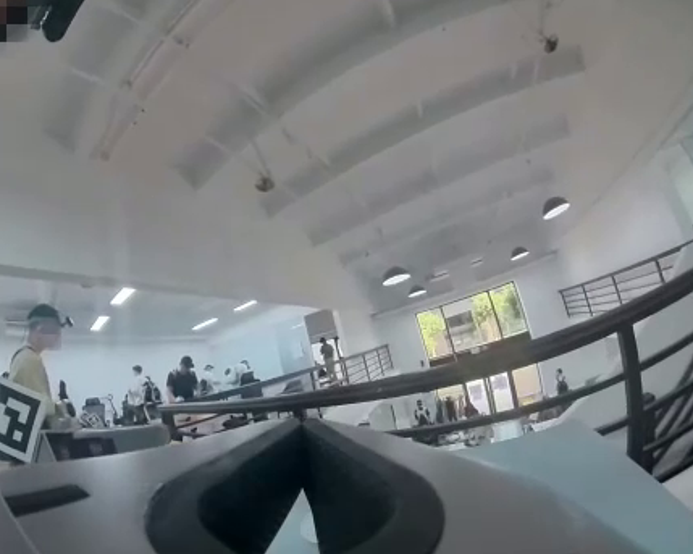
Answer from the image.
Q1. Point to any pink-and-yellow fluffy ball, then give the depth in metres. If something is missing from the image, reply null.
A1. null

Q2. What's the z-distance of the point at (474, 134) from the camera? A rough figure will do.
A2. Around 3.5 m.

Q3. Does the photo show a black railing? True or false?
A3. True.

